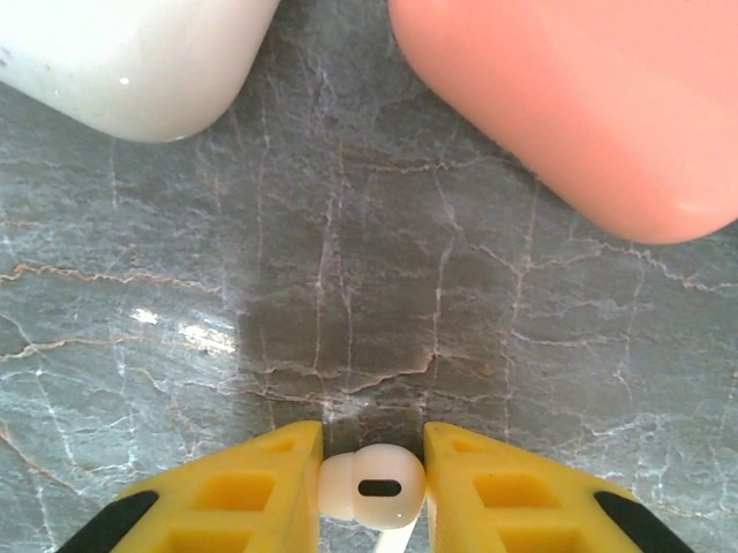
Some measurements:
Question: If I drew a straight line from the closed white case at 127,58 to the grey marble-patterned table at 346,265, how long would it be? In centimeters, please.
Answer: approx. 4.4cm

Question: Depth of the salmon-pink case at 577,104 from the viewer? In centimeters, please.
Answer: approx. 5.4cm

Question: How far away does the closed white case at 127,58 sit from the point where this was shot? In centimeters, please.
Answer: approx. 5.3cm

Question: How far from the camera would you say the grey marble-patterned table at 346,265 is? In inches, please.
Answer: approx. 3.2in

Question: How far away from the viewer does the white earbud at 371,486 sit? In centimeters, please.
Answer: approx. 8.5cm

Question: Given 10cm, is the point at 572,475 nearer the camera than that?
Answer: yep

